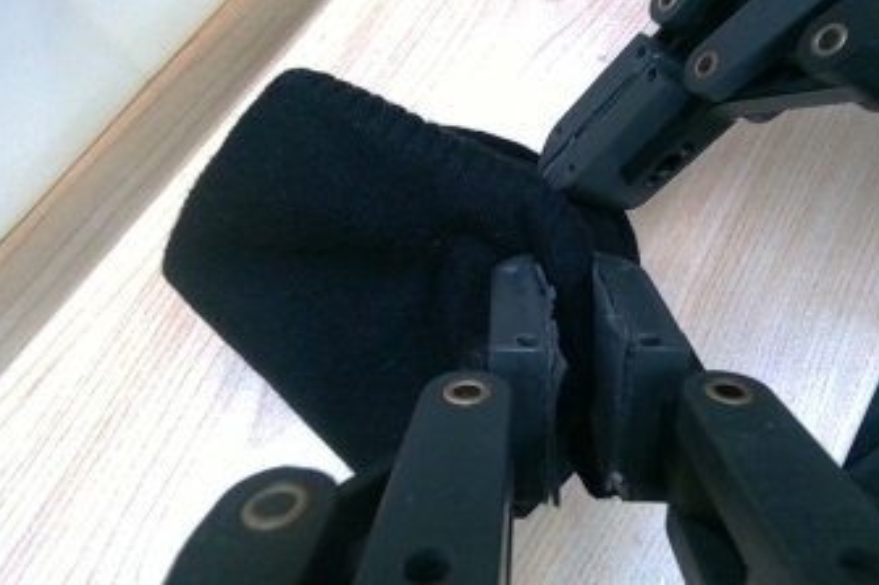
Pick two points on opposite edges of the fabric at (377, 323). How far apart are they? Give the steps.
Actual span ~ 5.8 cm
Endpoints: (333, 446), (447, 130)
Apparent span = sqrt((447 - 333)**2 + (446 - 130)**2) = 336 px
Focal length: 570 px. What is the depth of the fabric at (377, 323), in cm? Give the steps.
Distance from the camera = focal length * actual span / apparent span = 570 * 5.8 / 336 = 9.8 cm
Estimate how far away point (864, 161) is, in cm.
16.6
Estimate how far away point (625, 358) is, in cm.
7.4
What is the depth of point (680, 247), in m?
0.158
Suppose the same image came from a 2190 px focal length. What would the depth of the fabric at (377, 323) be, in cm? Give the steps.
Distance from the camera = focal length * actual span / apparent span = 2190 * 5.8 / 336 = 37.8 cm
